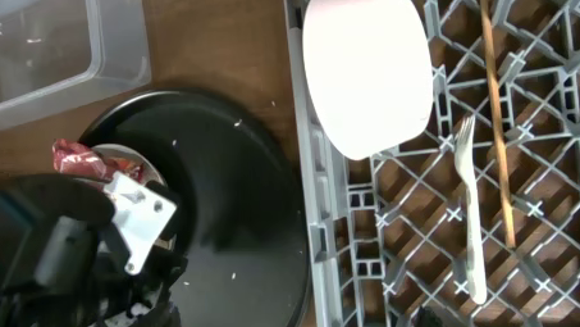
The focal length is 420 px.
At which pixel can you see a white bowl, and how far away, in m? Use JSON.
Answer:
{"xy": [368, 66], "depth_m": 0.239}

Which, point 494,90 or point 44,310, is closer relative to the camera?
point 44,310

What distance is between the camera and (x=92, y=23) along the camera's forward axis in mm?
420

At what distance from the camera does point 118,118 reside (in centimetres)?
52.0

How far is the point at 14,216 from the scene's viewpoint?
24.3 centimetres

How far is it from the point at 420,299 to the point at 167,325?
351mm

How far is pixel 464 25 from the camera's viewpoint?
37.5 cm

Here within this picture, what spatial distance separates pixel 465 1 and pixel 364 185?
0.189m

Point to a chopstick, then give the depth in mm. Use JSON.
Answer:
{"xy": [494, 96], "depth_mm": 356}

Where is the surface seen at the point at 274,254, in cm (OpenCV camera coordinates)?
(-1.6, 9.9, 44.8)

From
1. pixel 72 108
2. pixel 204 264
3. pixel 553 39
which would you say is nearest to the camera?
pixel 553 39

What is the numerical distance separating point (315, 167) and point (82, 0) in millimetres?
423

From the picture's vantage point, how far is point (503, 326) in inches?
14.31

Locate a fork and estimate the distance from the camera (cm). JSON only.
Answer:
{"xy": [471, 226], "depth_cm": 35.3}

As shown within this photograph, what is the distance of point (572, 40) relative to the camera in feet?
1.121

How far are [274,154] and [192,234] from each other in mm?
141

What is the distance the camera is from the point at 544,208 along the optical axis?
353 mm

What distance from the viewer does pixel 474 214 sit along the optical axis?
0.352 metres

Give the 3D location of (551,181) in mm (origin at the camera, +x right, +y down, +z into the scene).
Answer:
(224, 15, 349)

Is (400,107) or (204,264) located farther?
(204,264)
